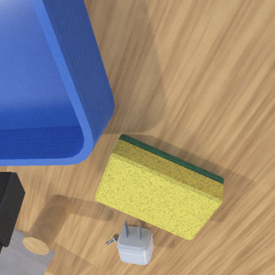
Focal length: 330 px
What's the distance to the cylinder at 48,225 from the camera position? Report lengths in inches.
11.6 in.
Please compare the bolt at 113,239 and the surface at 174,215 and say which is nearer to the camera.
The surface at 174,215.
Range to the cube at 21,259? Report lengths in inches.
14.3 in.
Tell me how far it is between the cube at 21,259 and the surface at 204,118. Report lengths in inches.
10.3 in.
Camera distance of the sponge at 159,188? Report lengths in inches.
9.6 in.
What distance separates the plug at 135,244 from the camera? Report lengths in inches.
11.8 in.
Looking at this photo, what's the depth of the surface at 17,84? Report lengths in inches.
9.8 in.
